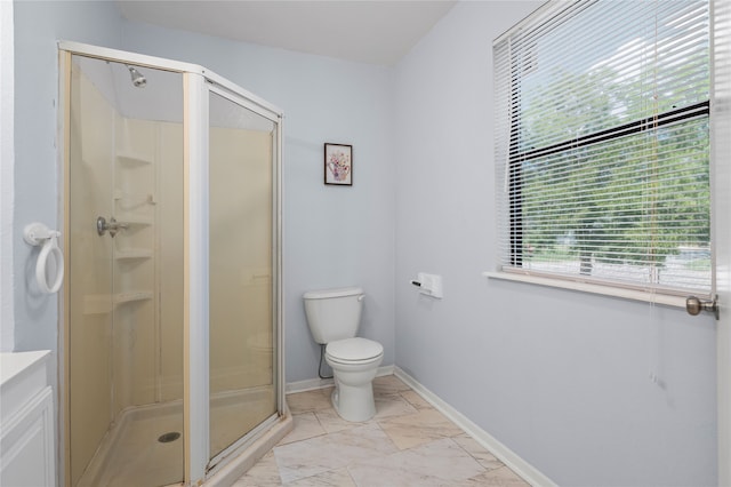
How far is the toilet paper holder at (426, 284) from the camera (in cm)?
240.5
